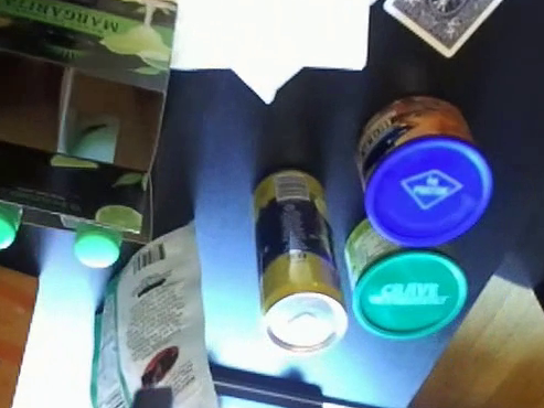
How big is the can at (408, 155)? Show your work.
Actual span: about 10.5 cm
Edge pixels: (384, 108), (453, 239)
Span in the image = sqrt((453 - 384)^2 + (239 - 108)^2) = 148 px
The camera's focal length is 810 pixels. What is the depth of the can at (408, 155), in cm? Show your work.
Depth = focal length * actual span / span in the image = 810 * 10.5 / 148 = 57.5 cm
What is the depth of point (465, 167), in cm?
54.7
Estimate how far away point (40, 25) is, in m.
0.453
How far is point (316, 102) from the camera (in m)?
0.577
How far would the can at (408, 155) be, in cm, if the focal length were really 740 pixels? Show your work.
Depth = focal length * actual span / span in the image = 740 * 10.5 / 148 = 52.5 cm
